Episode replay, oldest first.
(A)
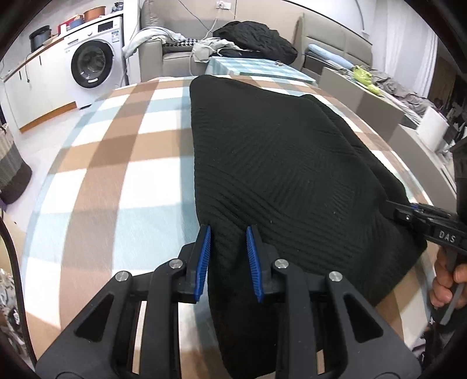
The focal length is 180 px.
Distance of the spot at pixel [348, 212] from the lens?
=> 14.0 cm
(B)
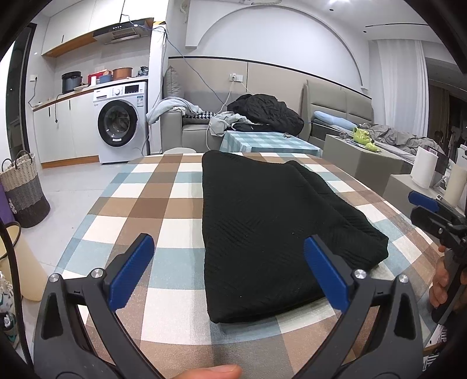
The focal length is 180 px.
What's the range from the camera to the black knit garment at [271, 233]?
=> 24.0 cm
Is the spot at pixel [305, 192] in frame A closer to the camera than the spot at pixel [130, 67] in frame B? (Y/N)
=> Y
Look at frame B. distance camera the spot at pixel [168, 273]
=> 19.5 cm
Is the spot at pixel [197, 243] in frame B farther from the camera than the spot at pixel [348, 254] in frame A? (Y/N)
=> Y
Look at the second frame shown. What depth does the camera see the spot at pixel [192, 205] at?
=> 34.1 cm
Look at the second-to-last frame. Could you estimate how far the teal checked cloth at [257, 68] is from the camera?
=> 105.7 cm
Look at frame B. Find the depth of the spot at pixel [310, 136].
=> 273.5 cm
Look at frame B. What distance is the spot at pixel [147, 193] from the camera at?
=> 37.0 cm
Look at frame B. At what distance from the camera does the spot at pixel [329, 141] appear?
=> 108.1 cm
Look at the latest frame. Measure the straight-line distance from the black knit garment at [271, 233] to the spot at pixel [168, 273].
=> 15.1 cm
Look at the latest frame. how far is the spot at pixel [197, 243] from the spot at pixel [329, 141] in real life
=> 117.8 cm
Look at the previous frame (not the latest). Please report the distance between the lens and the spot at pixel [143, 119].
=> 28.4 cm
